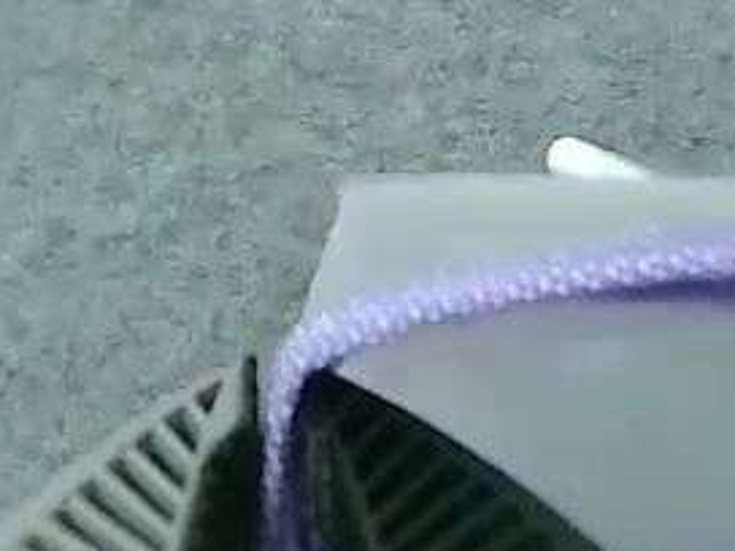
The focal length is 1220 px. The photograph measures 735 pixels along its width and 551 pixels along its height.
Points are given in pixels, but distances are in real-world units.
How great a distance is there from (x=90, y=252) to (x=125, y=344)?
0.032 m

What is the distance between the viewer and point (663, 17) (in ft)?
1.200

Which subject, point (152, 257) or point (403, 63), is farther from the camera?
point (403, 63)

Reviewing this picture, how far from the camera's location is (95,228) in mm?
328

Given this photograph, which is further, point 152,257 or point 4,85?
point 4,85

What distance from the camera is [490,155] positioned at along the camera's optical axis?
337mm

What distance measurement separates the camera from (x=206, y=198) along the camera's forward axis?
33.2cm

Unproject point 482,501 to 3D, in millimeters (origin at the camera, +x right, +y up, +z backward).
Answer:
(10, -20, -108)

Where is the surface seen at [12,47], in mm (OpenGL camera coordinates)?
(-109, 70, -370)

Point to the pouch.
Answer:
(717,398)

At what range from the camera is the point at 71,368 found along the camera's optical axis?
0.303 m

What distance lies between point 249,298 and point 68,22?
0.402 ft

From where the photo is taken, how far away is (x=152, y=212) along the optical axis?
33.1cm

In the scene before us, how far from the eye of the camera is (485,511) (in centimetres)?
10.6

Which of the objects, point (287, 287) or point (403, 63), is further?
point (403, 63)

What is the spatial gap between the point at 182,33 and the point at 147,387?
12.5 centimetres

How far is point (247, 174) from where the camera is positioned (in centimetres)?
33.7

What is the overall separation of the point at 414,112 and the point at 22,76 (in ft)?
0.388
